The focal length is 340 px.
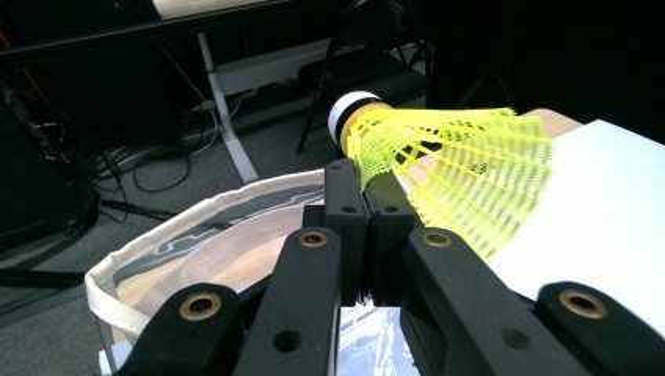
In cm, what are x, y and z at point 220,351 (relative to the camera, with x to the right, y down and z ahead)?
(-1.7, 2.5, 5.2)

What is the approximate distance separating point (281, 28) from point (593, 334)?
1.74 metres

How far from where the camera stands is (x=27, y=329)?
41.50 inches

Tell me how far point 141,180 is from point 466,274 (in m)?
1.75

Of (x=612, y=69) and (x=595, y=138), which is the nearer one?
(x=595, y=138)

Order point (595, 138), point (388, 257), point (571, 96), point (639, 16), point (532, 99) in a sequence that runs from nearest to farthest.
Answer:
1. point (388, 257)
2. point (595, 138)
3. point (639, 16)
4. point (571, 96)
5. point (532, 99)

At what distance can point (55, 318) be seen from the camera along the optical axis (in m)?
1.08

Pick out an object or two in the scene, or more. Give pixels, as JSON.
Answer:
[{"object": "shuttlecock", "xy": [457, 174]}]

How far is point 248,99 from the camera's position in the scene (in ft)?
6.72

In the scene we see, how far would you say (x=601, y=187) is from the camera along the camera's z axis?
0.46 m

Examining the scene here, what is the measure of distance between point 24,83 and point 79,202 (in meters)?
0.50

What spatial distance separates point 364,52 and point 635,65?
0.88m

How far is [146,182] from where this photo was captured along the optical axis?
5.078 ft

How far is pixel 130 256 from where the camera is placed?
0.19m

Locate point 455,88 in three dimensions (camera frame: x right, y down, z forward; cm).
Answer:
(55.4, -45.0, 153.0)

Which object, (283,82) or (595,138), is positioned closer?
(595,138)

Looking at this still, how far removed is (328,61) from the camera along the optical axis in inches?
40.65

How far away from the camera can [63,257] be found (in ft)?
4.10
